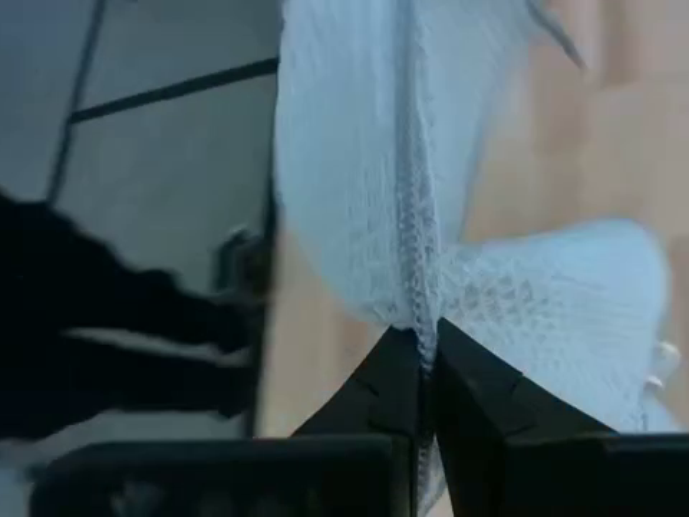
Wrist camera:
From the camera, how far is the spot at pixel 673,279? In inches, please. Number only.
11.6

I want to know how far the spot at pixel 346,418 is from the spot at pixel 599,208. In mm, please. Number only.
333

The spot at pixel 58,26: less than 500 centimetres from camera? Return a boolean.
true

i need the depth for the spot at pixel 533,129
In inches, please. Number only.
14.5

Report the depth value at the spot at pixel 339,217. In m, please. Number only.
0.134

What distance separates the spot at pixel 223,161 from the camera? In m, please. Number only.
1.703

